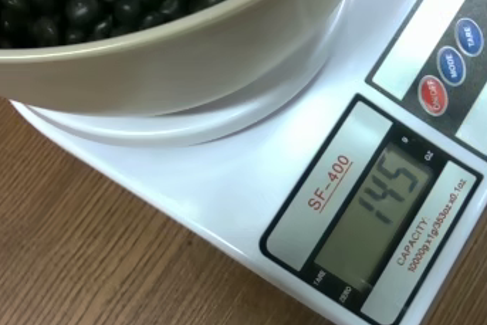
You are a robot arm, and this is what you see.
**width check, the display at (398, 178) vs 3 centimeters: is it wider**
No

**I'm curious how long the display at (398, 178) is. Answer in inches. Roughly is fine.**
It comes to about 2 inches.

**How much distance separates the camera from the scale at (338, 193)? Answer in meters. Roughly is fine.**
I'd estimate 0.16 meters.

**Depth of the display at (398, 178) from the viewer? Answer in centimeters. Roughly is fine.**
The display at (398, 178) sits about 17 centimeters away.

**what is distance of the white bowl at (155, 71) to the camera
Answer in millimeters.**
Depth: 96 millimeters.

